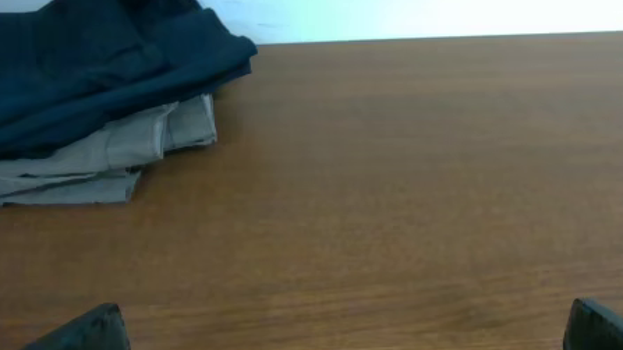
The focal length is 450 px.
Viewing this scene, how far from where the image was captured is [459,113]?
16.82 inches

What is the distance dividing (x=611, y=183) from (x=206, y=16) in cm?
41.1

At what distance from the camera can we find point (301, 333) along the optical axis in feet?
0.838

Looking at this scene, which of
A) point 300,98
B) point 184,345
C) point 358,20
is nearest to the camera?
point 184,345

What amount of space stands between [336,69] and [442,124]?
15.7cm

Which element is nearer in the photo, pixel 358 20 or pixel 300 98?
pixel 300 98

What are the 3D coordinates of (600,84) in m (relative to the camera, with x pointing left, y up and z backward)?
(-0.309, 0.097, -0.455)

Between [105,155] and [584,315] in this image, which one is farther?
[105,155]

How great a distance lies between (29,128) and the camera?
1.132 feet

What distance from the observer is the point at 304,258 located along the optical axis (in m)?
0.298

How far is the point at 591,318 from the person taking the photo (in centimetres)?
8.2

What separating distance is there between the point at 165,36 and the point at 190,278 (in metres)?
0.279

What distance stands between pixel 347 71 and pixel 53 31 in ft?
0.999

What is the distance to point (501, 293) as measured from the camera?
0.265 m

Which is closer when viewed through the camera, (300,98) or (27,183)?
(27,183)

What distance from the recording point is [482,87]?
46.4 centimetres

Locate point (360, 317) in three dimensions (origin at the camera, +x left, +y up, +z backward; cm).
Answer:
(-2.9, -8.2, -26.1)

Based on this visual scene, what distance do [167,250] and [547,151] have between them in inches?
12.22

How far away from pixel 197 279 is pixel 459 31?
0.461 meters

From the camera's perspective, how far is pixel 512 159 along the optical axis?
0.365 meters

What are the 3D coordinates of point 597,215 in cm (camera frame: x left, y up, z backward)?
(-20.6, -2.9, -30.9)

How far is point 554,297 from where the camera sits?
0.849 ft

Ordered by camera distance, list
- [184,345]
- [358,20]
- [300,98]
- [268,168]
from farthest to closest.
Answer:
[358,20] > [300,98] > [268,168] > [184,345]
